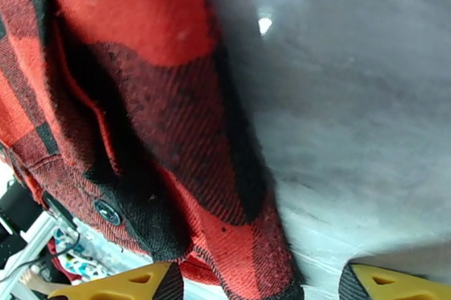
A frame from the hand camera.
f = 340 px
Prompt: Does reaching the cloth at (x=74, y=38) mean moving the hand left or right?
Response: left

